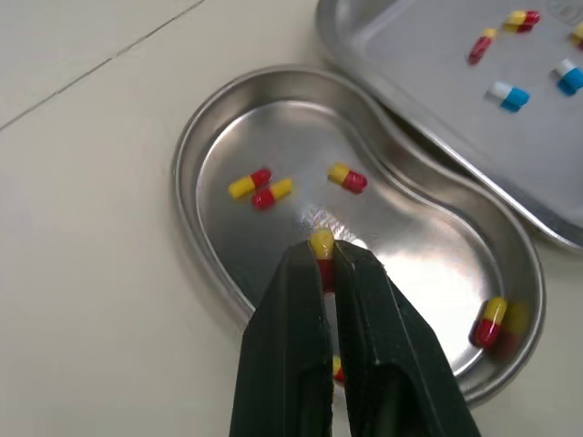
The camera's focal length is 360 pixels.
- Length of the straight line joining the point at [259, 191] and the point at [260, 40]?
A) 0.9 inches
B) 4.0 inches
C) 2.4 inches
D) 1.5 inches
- B
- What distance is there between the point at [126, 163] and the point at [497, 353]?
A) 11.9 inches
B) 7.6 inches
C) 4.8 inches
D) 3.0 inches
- B
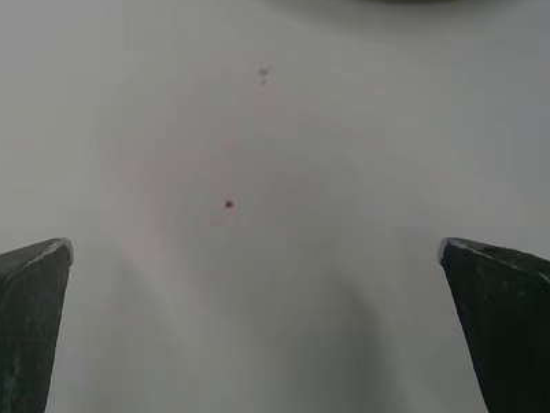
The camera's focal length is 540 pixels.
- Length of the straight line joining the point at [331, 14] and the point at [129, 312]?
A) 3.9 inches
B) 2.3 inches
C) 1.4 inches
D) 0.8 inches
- A
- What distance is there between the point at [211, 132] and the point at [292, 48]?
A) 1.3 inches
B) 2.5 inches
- A
